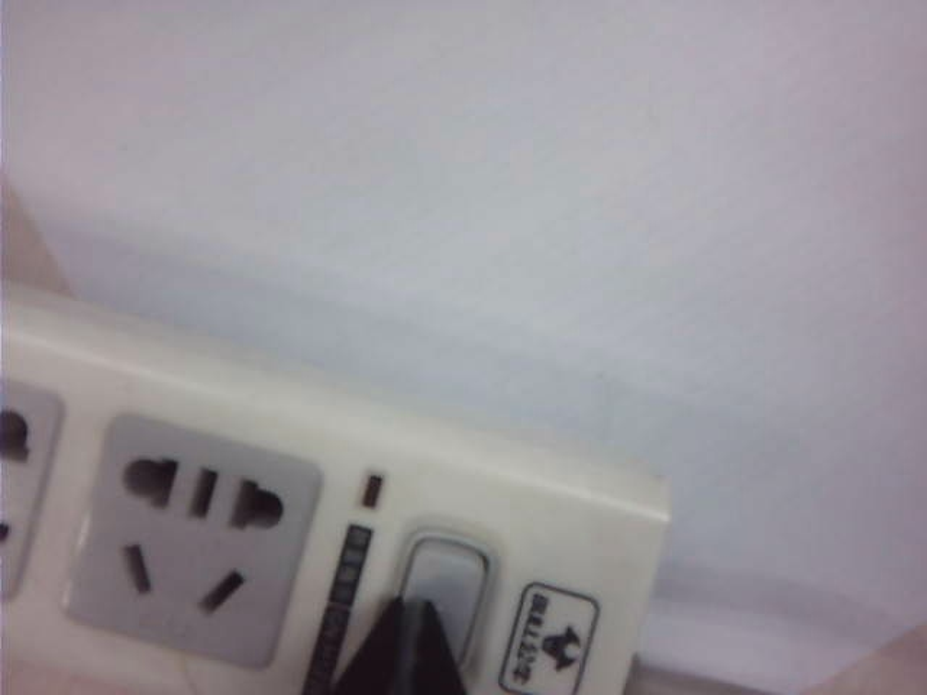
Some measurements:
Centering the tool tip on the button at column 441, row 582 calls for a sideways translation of 4 millimeters to the right.
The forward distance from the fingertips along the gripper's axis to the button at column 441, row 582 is 8 millimeters.
